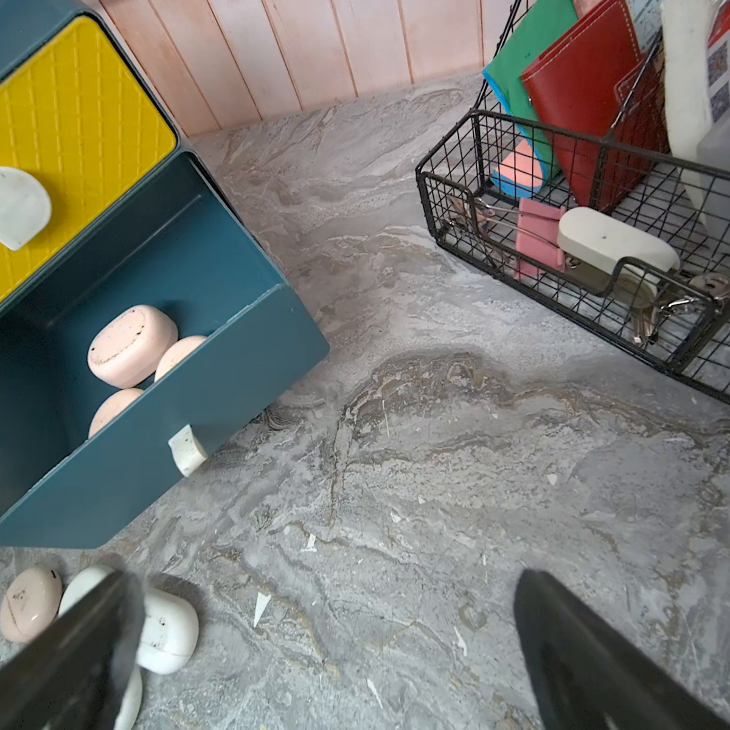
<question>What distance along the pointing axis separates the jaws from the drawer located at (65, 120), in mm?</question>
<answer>178</answer>
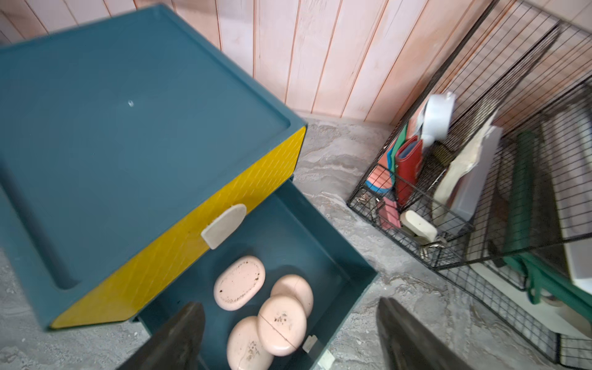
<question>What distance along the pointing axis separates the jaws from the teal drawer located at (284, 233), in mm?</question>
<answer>154</answer>
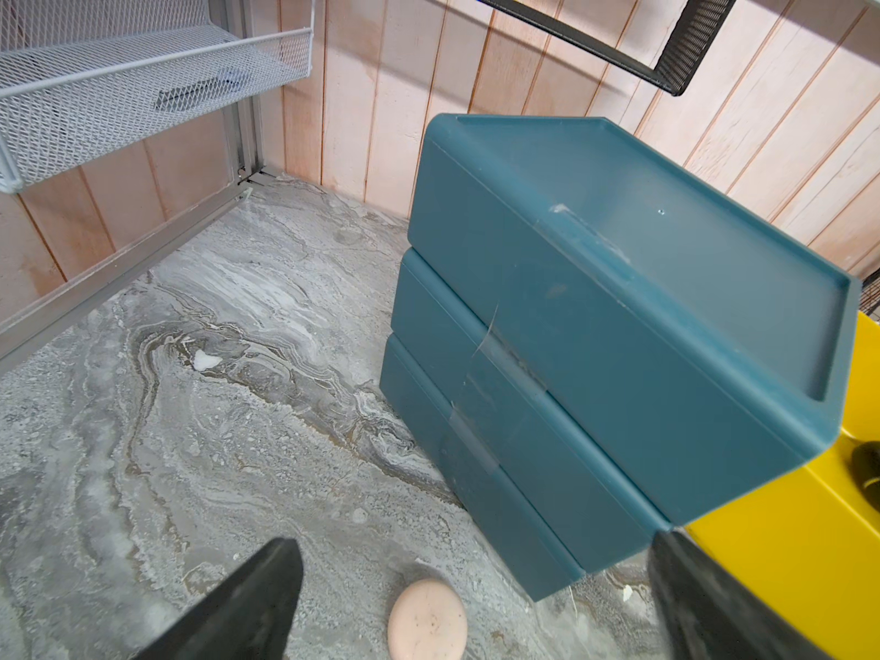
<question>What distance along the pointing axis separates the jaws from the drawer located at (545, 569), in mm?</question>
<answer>82</answer>
